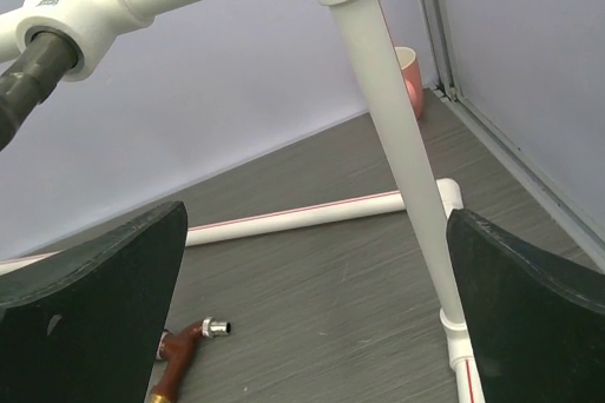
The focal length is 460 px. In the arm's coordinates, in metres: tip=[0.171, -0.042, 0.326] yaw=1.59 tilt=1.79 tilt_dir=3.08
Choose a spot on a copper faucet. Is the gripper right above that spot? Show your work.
Copper faucet: pixel (177, 348)
Going straight down, the gripper lands: below the picture
Gap right in the picture: about -0.274 m
Gap up in the picture: about 0.177 m
Picture right, in the arm's axes = (cos(yaw), sin(yaw)) = (cos(1.59), sin(1.59)) = (-0.019, 1.000)
Picture up, in the arm's axes = (-sin(yaw), cos(yaw)) = (-1.000, -0.019)
Move = gap right * picture right + gap up * picture up = -0.274 * (-0.019, 1.000) + 0.177 * (-1.000, -0.019) = (-0.172, -0.277) m
Goal = tip + move = (0.171, -0.042) + (-0.172, -0.277) = (-0.001, -0.319) m
Length of the move = sqrt((-0.172)^2 + (-0.277)^2) = 0.326 m
Lined up (within 0.02 m)? 0.326 >= 0.02, so no
